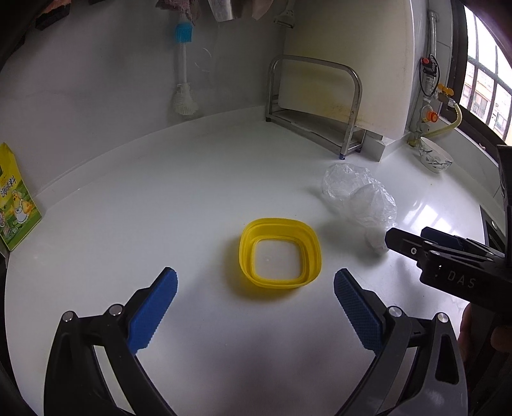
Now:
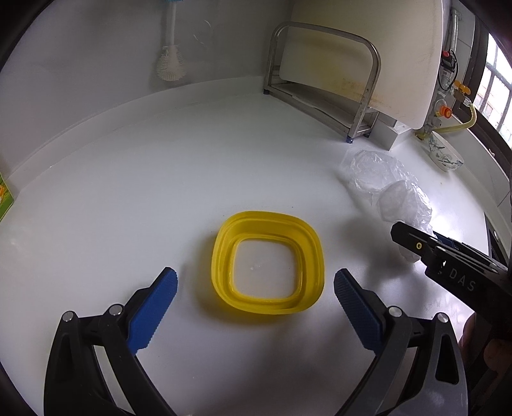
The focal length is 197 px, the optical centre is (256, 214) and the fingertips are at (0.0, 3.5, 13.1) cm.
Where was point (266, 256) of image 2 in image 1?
[278, 251]
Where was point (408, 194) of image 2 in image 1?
[376, 194]
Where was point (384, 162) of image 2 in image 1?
[354, 172]
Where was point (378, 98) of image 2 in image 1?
[362, 117]
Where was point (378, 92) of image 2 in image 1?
[361, 112]
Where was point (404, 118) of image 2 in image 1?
[385, 131]
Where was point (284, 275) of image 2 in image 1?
[292, 264]
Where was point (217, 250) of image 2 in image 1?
[242, 247]
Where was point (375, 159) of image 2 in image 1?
[347, 170]
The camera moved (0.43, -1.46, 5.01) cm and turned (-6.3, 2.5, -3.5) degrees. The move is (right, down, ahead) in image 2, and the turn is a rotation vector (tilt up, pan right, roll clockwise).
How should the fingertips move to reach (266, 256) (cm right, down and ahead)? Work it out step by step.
Same point in image 1: (278, 251)
Lens distortion: small
With the camera's turn undone = (278, 251) rotated by (6.3, -2.5, 3.5) degrees = (267, 230)
Parallax in y = 230 - 256 = -26 px
Pixels from centre = 230 - 214 = 16 px
Depth = (focal length * move down - pixels from centre * move ahead) / parallax = (197 * (-1.46) - 16 * 5.01) / (-26) = (-287.62 - 80.16) / (-26) = -367.78 / (-26) = 14.1 cm
Right of the camera = (x - centre x) * depth / focal length = (266 - 256) * 14.1 / 197 = 0.7 cm
Down from the camera = (y - centre y) * depth / focal length = (256 - 214) * 14.1 / 197 = 3.0 cm
From the fingertips = (right, down, depth) - fingertips = (0.7, 3.0, 14.1) - (0.0, 3.5, 13.1) = (0.7, -0.5, 1.0) cm
Is that point where the fingertips would close? maybe
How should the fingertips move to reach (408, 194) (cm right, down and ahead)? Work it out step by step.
Same point in image 1: (376, 194)
Lens distortion: too large to triangulate
Depth by eye ~ 12.4 cm
Right of the camera ~ 12.4 cm
Down from the camera ~ -1.6 cm
From the fingertips = (right, down, depth) - fingertips = (12.4, -1.6, 12.4) - (0.0, 3.5, 13.1) = (12.4, -5.1, -0.7) cm
Is that point where the fingertips would close? no
